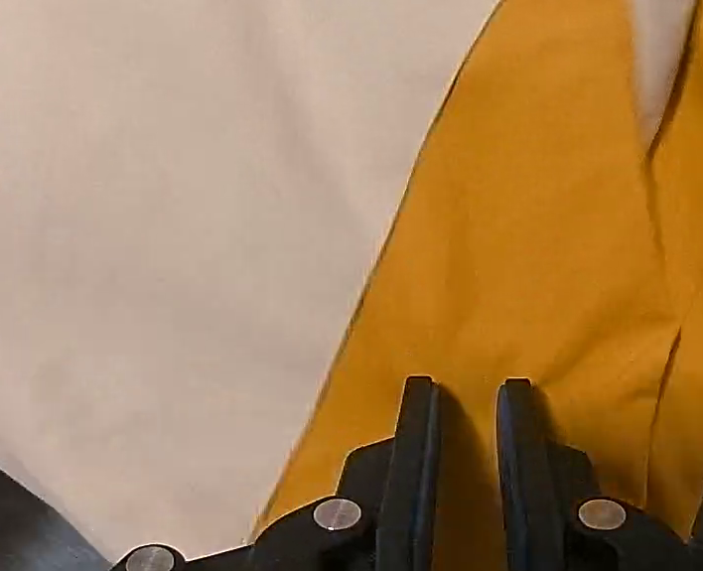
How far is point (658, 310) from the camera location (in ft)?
0.379

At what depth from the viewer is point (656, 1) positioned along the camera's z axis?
0.119 metres

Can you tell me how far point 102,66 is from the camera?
17.9 cm

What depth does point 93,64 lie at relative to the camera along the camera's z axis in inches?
7.13

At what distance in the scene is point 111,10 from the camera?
0.179m

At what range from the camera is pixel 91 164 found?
18.1 centimetres

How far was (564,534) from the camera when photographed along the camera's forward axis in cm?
7.6

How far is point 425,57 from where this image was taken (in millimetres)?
144

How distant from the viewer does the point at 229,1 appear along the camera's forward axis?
164mm
